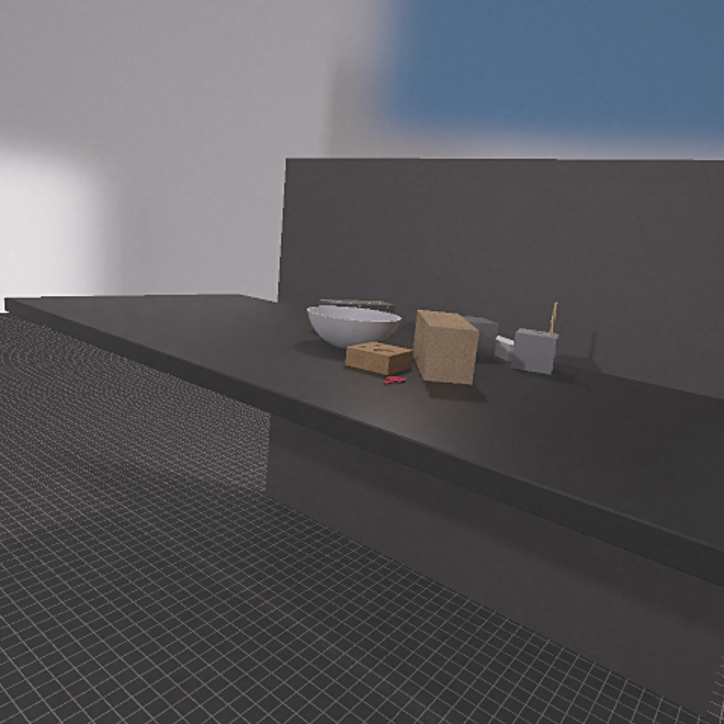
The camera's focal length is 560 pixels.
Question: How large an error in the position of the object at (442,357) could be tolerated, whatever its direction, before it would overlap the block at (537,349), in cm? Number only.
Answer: 9.8

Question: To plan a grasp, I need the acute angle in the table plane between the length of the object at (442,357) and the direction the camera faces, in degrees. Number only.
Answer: 1

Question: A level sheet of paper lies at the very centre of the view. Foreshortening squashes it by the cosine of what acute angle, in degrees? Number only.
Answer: 77

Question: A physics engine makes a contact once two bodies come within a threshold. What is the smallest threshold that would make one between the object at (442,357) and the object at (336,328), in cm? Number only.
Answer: 3.0

